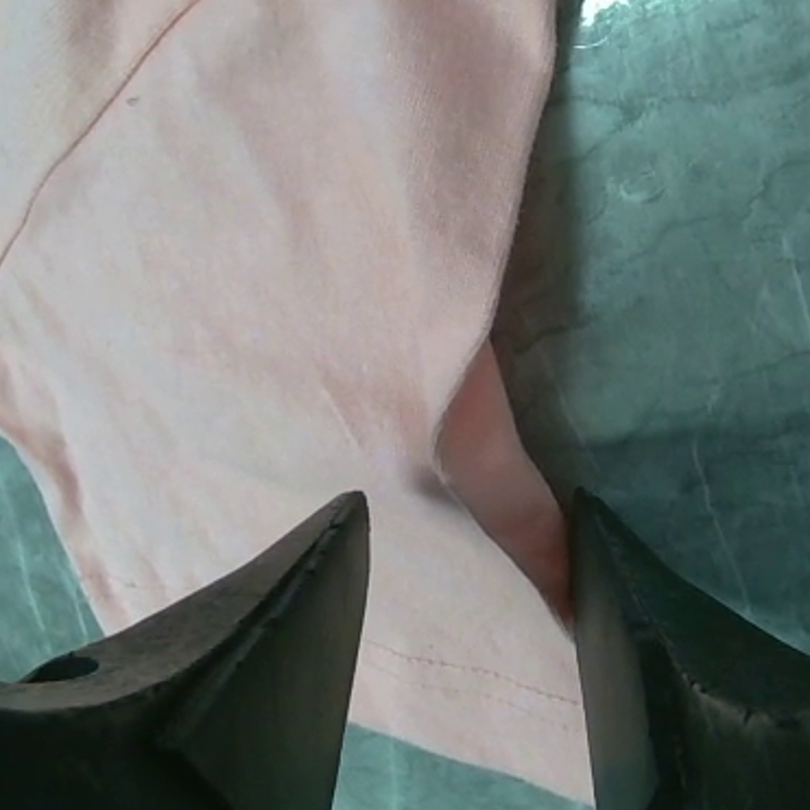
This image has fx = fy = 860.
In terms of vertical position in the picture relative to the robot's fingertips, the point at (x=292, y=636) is further down.
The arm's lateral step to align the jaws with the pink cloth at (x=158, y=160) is 6 centimetres to the left.
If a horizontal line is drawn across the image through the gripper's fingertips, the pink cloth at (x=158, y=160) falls above it.
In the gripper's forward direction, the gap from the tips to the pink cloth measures 7 centimetres.
